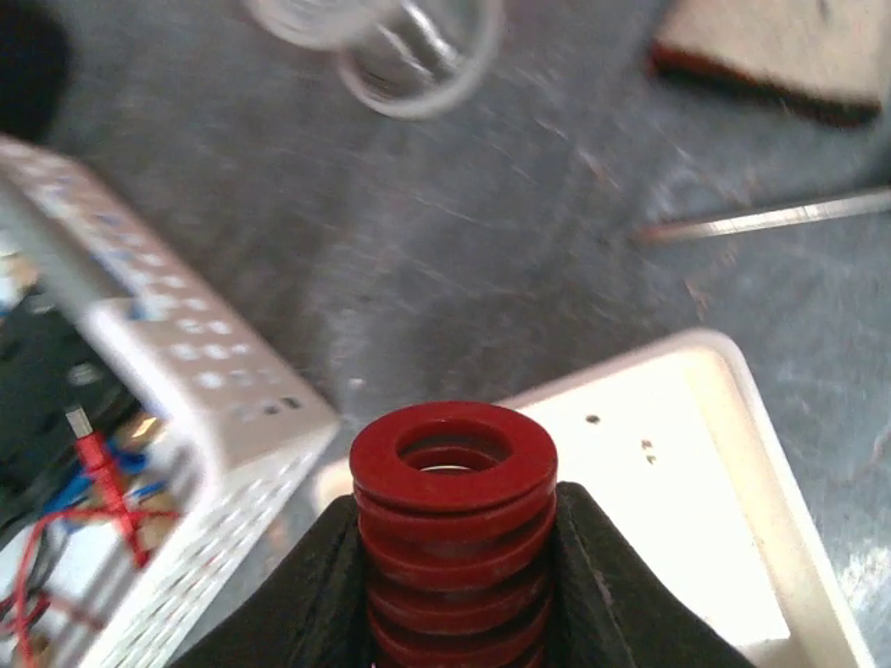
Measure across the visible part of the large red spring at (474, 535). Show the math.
Physical size: about 2.7 cm
Endpoints: (361, 535), (549, 535)
Apparent size = 549 - 361 = 188 px
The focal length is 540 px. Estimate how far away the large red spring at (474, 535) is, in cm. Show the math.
Distance from the camera = focal length * physical size / apparent size = 540 * 2.7 / 188 = 7.8 cm
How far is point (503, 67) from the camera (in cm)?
19.4
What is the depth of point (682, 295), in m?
0.18
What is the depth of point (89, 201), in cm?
21.3
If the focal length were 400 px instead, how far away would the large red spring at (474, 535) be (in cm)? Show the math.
Distance from the camera = focal length * physical size / apparent size = 400 * 2.7 / 188 = 5.7 cm
